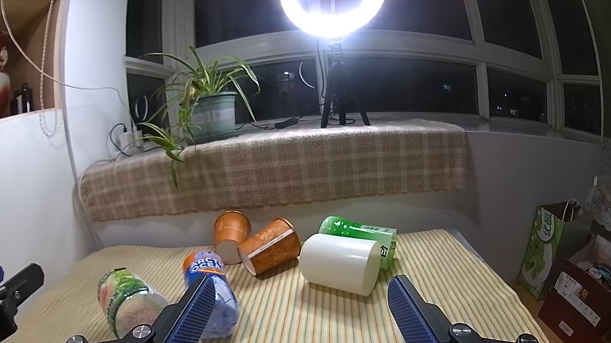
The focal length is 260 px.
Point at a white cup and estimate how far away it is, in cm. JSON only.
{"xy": [342, 263], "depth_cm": 31.7}
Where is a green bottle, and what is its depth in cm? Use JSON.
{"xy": [333, 225], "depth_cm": 41.1}
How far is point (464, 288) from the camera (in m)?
0.306
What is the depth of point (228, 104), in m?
0.607
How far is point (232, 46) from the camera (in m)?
1.070
